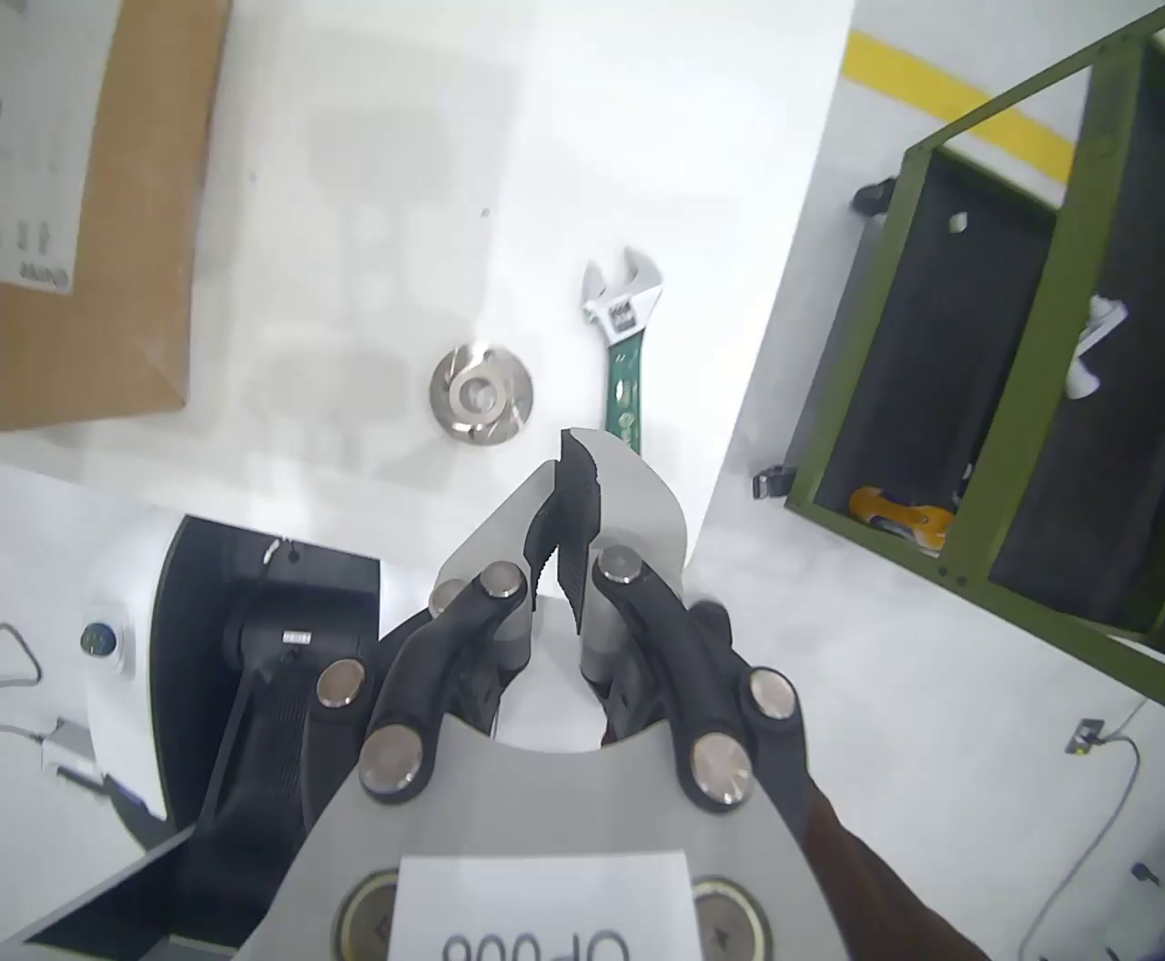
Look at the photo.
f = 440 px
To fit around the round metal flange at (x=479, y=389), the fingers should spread 2.2 inches.
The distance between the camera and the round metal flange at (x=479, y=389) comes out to 9.2 inches.
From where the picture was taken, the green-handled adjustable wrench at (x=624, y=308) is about 9.3 inches away.
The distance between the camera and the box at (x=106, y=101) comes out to 5.9 inches.
